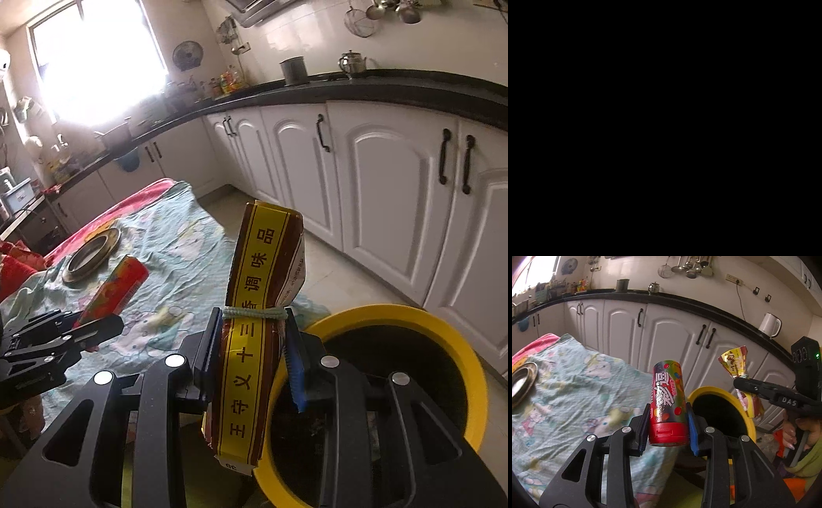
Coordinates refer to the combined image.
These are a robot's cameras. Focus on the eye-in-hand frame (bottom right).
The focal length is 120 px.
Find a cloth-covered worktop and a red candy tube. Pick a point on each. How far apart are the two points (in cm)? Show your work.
Cloth-covered worktop: pixel (570, 382), depth ≈ 21.4 cm
Red candy tube: pixel (668, 403), depth ≈ 9.8 cm
Offset in the image plane ≈ 23.0 cm
Depth offset = 21.4 - 9.8 = 11.6 cm
Total distance = √(offset in the image plane² + depth offset²) = √(23.0² + 11.6²) = 25.8 cm
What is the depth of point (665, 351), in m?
0.768
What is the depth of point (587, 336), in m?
0.969
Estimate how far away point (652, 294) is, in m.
0.925
